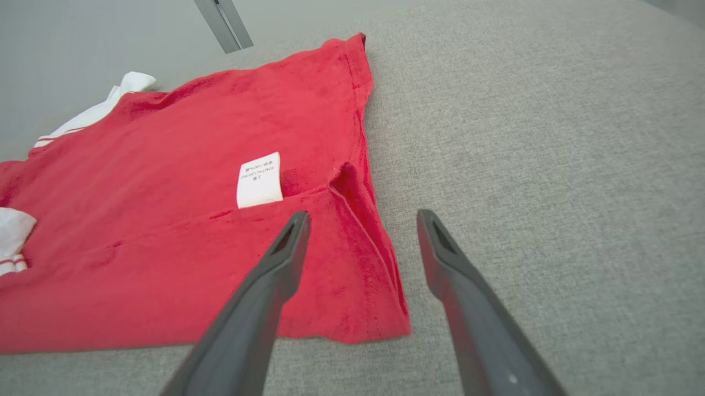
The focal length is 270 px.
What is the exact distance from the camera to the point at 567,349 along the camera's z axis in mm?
104

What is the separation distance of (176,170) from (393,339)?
190 millimetres

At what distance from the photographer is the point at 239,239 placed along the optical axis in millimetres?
154

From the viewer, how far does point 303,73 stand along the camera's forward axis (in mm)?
243

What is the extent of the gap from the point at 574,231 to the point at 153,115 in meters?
0.354

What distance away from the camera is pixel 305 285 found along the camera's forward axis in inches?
5.30

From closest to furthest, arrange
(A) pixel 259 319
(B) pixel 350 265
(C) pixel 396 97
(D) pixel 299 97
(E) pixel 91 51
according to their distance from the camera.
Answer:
(A) pixel 259 319, (B) pixel 350 265, (C) pixel 396 97, (D) pixel 299 97, (E) pixel 91 51

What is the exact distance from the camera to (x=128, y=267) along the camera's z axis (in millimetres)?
164

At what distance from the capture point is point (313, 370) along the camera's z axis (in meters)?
0.121

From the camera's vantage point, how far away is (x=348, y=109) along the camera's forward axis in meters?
0.196

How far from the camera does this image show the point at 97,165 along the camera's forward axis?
244mm

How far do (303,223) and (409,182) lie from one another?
0.271 ft

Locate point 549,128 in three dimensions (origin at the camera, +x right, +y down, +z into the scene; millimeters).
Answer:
(120, -42, 162)

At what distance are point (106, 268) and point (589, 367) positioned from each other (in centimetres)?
25.8

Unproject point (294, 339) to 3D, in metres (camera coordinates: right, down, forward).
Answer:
(-0.027, 0.068, 0.130)

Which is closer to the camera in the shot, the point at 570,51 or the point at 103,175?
the point at 570,51

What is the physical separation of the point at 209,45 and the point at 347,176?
0.717 meters

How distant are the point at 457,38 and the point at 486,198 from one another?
17.6cm

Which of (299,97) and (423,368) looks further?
(299,97)

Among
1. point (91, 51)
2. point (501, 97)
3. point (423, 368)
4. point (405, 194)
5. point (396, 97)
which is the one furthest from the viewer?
point (91, 51)

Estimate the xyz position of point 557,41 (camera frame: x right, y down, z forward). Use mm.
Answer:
(166, -126, 212)

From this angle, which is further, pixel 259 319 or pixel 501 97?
pixel 501 97

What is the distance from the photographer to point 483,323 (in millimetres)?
64
